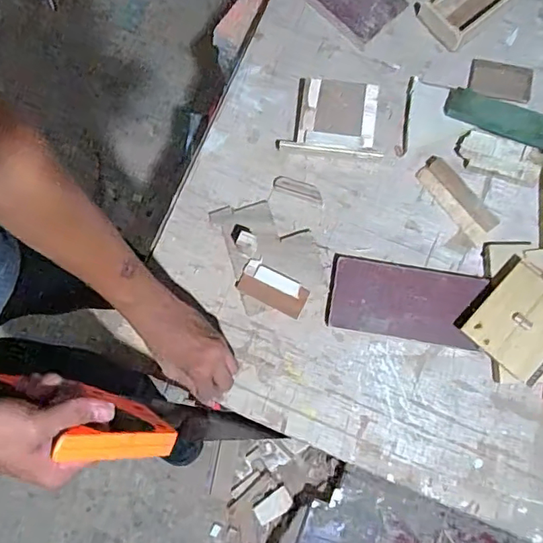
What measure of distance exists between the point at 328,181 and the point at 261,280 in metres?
0.168

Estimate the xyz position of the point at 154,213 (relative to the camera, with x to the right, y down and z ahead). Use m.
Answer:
(-0.347, -0.173, 1.460)

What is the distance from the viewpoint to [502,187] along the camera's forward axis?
2.152 feet

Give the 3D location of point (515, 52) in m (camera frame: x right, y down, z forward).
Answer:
(0.343, -0.308, 0.691)

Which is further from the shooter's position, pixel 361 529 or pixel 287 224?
pixel 361 529

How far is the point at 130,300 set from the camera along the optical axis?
1.655ft

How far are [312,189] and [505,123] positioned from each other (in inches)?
10.60

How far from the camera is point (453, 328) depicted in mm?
600

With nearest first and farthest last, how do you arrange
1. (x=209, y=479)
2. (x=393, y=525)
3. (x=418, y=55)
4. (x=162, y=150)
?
(x=418, y=55) < (x=393, y=525) < (x=209, y=479) < (x=162, y=150)

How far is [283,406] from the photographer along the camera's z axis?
2.029 feet

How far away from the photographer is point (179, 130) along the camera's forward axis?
4.995 ft

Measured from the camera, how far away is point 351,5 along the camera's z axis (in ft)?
2.295

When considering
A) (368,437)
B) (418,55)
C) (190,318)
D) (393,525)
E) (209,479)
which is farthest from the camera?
(209,479)

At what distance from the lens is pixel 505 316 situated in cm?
59.2

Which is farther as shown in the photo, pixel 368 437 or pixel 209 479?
pixel 209 479

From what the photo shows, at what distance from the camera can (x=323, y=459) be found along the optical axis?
1.235 metres

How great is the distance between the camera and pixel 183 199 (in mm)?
675

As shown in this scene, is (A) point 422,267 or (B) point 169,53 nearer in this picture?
(A) point 422,267

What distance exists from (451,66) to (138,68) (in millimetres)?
1178

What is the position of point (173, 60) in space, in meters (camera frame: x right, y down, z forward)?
(-0.320, -0.684, 1.594)

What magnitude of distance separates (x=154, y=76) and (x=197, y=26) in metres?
0.217

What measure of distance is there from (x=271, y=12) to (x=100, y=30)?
114.4 cm

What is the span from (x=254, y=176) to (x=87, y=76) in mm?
1170
